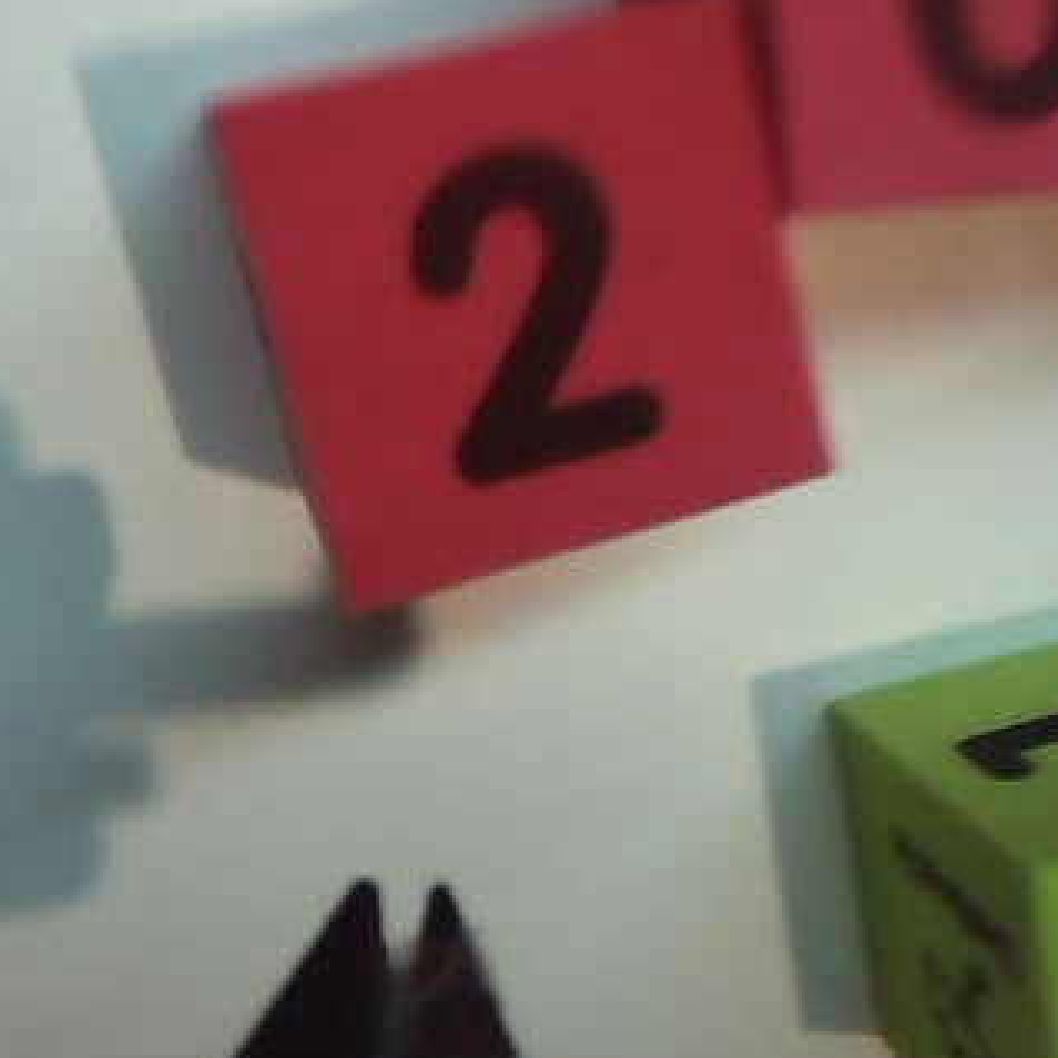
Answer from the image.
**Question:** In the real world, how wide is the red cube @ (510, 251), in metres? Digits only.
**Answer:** 0.049

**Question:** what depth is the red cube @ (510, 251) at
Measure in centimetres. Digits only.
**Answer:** 14.0

